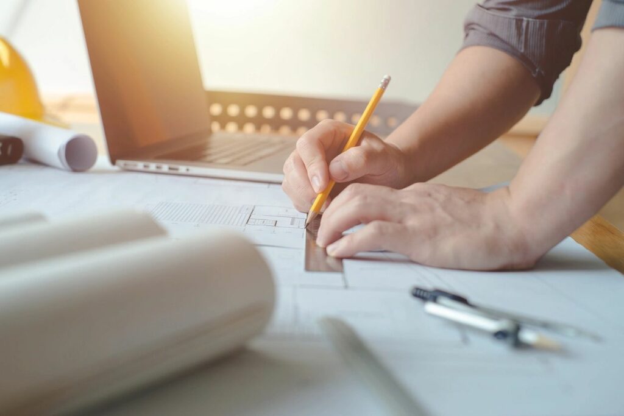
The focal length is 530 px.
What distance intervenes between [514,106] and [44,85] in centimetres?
210

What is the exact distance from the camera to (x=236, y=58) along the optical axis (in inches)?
91.1

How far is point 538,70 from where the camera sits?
0.76m

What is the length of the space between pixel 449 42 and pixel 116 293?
2.28 meters

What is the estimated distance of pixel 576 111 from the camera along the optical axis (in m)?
0.50

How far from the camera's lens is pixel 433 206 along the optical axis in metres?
0.54

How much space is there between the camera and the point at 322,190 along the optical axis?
24.1 inches

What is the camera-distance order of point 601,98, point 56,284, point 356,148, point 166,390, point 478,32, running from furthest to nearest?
point 478,32, point 356,148, point 601,98, point 166,390, point 56,284

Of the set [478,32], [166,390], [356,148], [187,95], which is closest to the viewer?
[166,390]

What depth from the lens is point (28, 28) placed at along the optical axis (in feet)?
7.18

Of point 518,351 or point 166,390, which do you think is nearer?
point 166,390

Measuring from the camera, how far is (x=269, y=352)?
339 millimetres

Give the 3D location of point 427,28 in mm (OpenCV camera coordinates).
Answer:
(498, -776, 2295)

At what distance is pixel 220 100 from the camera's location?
3.96ft

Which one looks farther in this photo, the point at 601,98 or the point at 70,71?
the point at 70,71

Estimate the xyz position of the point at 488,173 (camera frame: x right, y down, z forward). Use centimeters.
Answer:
(32, -6, 96)

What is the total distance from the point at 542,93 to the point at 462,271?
46 cm

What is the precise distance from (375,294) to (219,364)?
159 millimetres

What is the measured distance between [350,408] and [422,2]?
227cm

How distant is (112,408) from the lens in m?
0.28

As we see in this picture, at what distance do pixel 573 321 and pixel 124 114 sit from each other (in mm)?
727

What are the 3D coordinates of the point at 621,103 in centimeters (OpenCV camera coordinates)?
(28, -9, 48)
